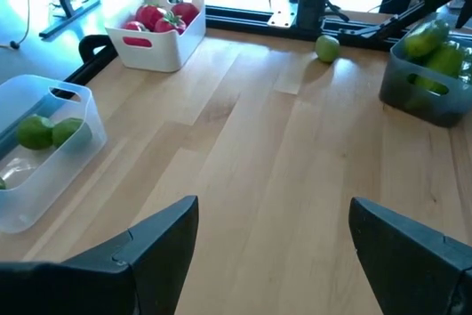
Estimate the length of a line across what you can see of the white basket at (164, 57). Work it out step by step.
True size ≈ 19.3 cm
Opposite edges: (109, 36), (204, 36)
Size in the image = 204 − 109 = 95 px
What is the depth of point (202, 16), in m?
0.61
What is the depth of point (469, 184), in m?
0.38
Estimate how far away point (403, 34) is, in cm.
58.1
